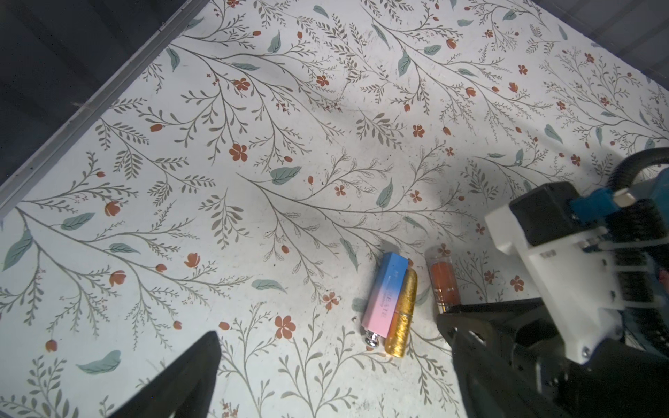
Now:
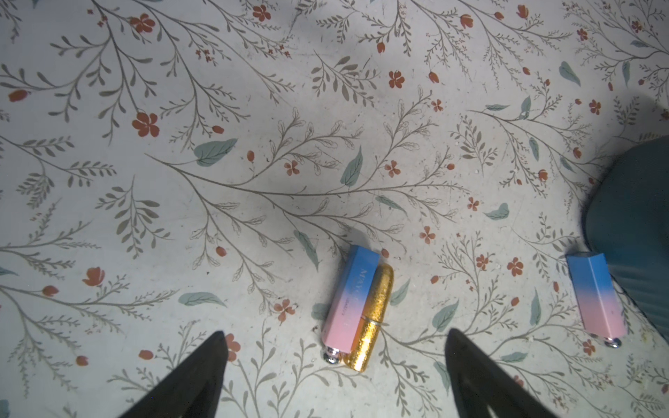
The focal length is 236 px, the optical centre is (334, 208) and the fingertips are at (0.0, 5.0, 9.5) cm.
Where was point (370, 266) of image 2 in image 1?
[401, 268]
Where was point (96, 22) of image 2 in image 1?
[212, 82]
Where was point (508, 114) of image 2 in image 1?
[505, 161]
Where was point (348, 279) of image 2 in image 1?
[384, 277]
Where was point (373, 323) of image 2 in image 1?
[405, 315]
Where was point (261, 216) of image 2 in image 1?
[316, 224]
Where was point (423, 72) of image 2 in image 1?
[439, 126]
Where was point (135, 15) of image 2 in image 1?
[237, 78]
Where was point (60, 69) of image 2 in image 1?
[185, 111]
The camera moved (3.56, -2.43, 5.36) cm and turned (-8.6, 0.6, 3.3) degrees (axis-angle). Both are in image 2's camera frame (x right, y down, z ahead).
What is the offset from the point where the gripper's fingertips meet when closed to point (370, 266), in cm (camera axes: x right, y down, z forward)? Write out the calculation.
Match in image 1: (401, 268)
Lens distortion: small
Corrected for the turn = (401, 268) rotated by (8.6, -0.6, -3.3) degrees = (399, 228)
Parallax in y = 228 − 266 = -38 px
Pixels from centre = 228 − 208 = 20 px
Depth = (focal length × move down − pixels from centre × move ahead) ÷ parallax = (236 × (-2.43) − 20 × 5.36) ÷ (-38) = (-573.48 − 107.2) ÷ (-38) = -680.68 ÷ (-38) = 17.9 cm
Right of the camera ≈ 2.8 cm
Down from the camera ≈ 4.1 cm
From the fingertips = (right, down, depth) − fingertips = (2.8, 4.1, 17.9) − (0.0, 5.0, 9.5) = (2.8, -0.9, 8.4) cm
If I closed now, would that point be between the fingertips? no
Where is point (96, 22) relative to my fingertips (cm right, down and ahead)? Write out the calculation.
Match in image 1: (212, 82)
Lens distortion: small
Corrected for the turn = (212, 82) rotated by (8.6, -0.6, -3.3) degrees = (188, 40)
Parallax in x = 188 − 96 = 92 px
Pixels from centre = 188 − 334 = -146 px
Depth = (focal length × move right − pixels from centre × move ahead) ÷ parallax = (236 × 3.56 − (-146) × 5.36) ÷ 92 = (840.16 − (-782.56)) ÷ 92 = 1622.72 ÷ 92 = 17.6 cm
Right of the camera ≈ -17.8 cm
Down from the camera ≈ -13.1 cm
From the fingertips = (right, down, depth) − fingertips = (-17.8, -13.1, 17.6) − (0.0, 5.0, 9.5) = (-17.8, -18.1, 8.1) cm
If I closed now, would that point be between the fingertips? no
